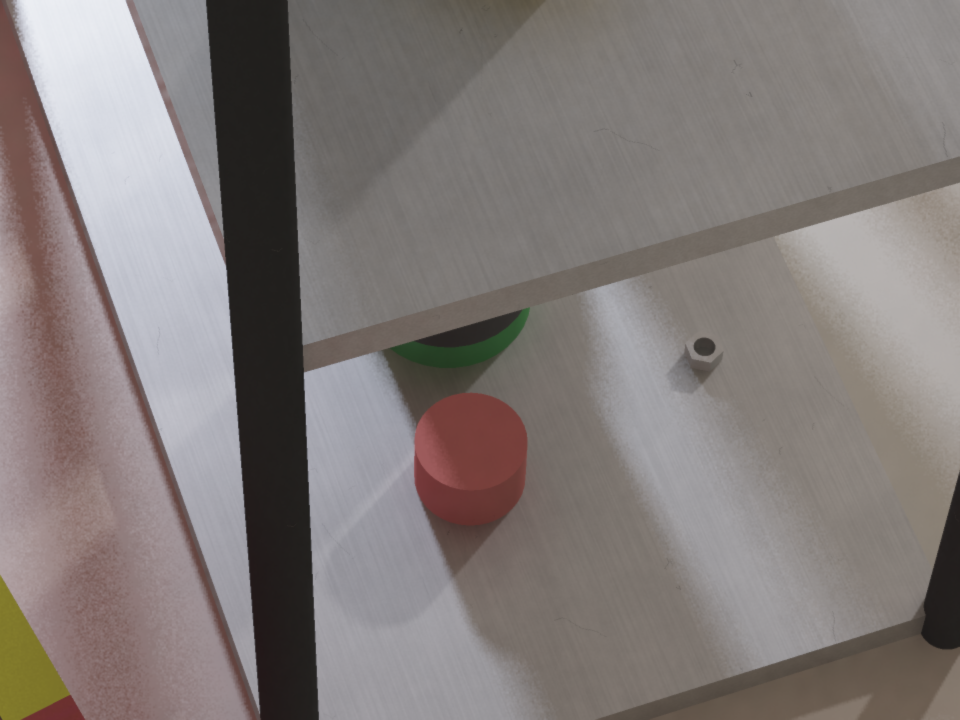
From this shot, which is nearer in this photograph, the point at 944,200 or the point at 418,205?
the point at 418,205

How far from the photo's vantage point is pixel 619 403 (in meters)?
1.335

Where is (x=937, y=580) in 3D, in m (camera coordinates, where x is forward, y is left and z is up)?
(1.265, -0.164, -0.079)

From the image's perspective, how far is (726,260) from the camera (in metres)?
1.370

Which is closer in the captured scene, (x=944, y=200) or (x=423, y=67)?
(x=423, y=67)

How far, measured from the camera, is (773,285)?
4.478 ft

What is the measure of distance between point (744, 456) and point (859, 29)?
0.309 meters

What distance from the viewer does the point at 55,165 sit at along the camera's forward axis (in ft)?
4.611

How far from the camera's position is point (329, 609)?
128.7cm

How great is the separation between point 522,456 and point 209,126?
0.302 m

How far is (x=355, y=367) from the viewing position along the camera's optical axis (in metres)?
1.341

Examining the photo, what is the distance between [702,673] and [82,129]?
33.7 cm

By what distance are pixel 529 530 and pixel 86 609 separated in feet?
0.545

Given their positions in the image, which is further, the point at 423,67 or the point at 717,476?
the point at 717,476

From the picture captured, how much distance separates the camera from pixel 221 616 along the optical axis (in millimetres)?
1296

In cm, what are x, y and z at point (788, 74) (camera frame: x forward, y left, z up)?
(103.7, -9.1, 8.4)

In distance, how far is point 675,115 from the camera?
1.029 meters
